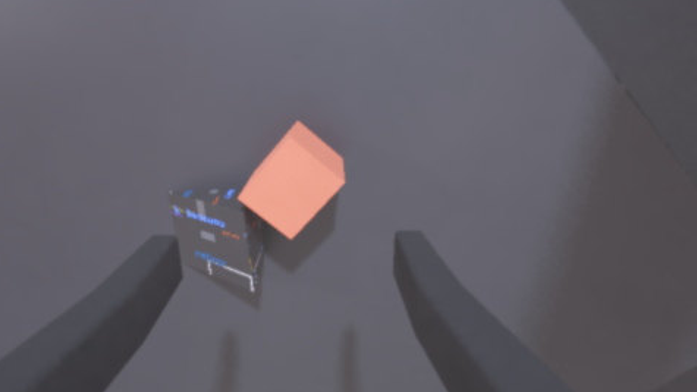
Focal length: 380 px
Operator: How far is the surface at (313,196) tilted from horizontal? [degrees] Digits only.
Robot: 0
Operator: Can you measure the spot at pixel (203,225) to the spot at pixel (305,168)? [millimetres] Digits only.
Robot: 79
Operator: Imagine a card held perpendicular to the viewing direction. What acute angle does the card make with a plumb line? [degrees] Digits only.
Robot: 68
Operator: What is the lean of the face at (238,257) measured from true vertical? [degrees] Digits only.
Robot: 58
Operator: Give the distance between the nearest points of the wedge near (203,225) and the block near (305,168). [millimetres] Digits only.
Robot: 7
